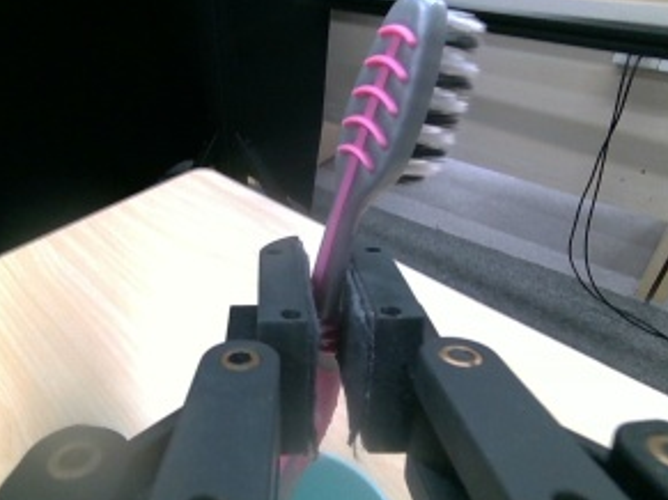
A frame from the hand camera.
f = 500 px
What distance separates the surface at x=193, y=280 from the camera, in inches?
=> 18.1 in.
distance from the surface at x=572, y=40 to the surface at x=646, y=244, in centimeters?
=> 94.3 cm.
